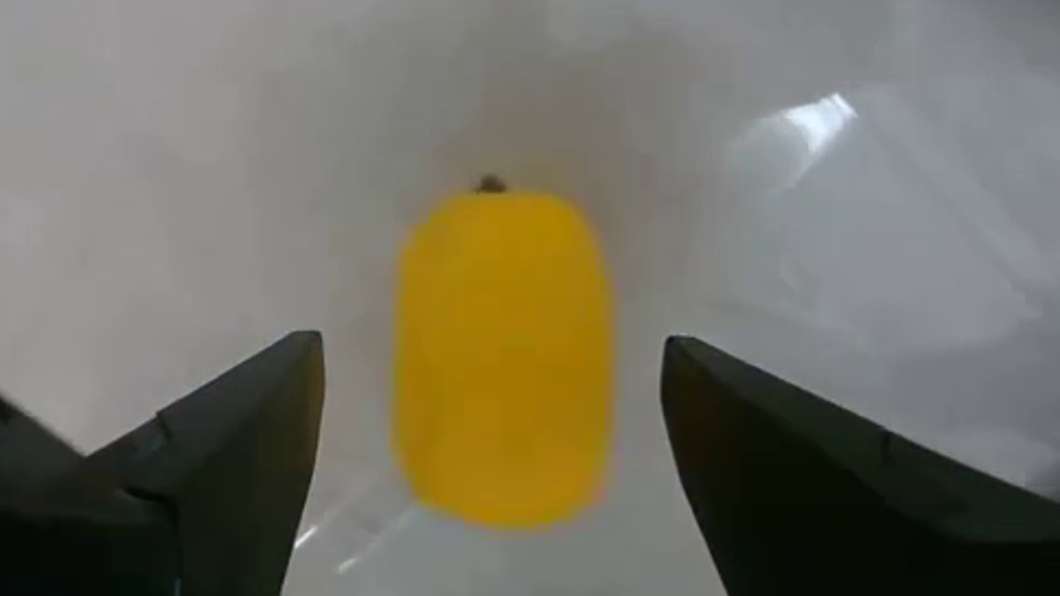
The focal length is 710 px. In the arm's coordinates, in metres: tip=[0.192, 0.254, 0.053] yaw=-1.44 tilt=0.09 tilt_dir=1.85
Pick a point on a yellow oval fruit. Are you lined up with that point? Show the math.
Yellow oval fruit: pixel (504, 323)
Where the gripper would land: (502, 300)
Error right in the picture ~ 0.001 m
Error up in the picture ~ -0.004 m
Picture right, in the arm's axes = (cos(yaw), sin(yaw)) = (cos(-1.44), sin(-1.44)) = (0.130, -0.991)
Picture up, in the arm's axes = (-sin(yaw), cos(yaw)) = (0.991, 0.130)
Move = error right * picture right + error up * picture up = 0.001 * (0.130, -0.991) + (-0.004) * (0.991, 0.130) = (-0.004, -0.002) m
Target = tip + move = (0.192, 0.254) + (-0.004, -0.002) = (0.188, 0.252) m
Distance to move = sqrt((-0.004)**2 + (-0.002)**2) = 0.004 m
Lined up (within 0.02 m)? 0.004 < 0.02, so yes
